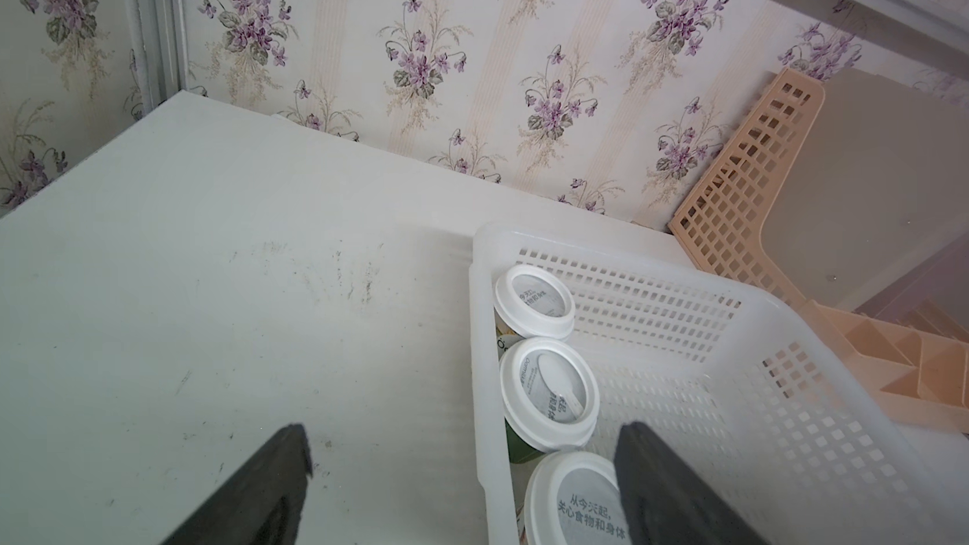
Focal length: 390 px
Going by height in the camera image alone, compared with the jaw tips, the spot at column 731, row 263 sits higher.
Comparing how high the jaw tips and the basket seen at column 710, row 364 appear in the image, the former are lower.
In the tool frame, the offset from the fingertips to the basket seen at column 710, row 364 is 10.2 inches to the right, 8.9 inches down and 9.5 inches forward.
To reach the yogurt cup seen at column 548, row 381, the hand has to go right.
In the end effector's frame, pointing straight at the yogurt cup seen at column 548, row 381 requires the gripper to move down.
